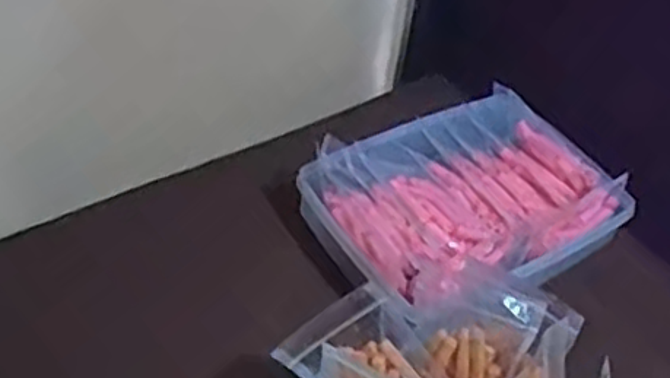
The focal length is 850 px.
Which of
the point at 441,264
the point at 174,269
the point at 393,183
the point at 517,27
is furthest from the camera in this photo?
the point at 517,27

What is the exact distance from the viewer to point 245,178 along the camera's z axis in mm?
991

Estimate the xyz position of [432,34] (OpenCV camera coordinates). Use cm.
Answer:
(14.0, -22.2, 122.2)

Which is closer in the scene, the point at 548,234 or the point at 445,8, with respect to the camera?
the point at 548,234

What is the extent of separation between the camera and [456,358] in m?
0.66

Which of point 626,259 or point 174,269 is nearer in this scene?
point 626,259

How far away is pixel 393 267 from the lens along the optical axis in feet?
2.52

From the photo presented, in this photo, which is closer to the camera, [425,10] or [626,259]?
[626,259]

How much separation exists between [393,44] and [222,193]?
39.8 cm

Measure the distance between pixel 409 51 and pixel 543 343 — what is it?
696mm

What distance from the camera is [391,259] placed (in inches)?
30.47

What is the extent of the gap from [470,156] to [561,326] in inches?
13.73

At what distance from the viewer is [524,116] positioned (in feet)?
3.23

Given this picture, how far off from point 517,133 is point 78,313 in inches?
21.28

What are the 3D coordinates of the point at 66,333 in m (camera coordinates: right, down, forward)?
(-0.301, 0.162, 0.944)

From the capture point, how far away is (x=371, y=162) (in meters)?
0.91

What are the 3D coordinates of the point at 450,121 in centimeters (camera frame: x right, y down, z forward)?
(13.2, -7.7, 97.1)

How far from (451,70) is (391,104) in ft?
0.66

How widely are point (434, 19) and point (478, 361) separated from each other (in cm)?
67.2

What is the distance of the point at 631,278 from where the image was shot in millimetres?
889

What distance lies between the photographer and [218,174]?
0.97 m

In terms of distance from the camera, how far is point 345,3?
120.1 cm

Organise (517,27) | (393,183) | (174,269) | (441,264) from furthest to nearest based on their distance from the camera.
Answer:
1. (517,27)
2. (174,269)
3. (393,183)
4. (441,264)
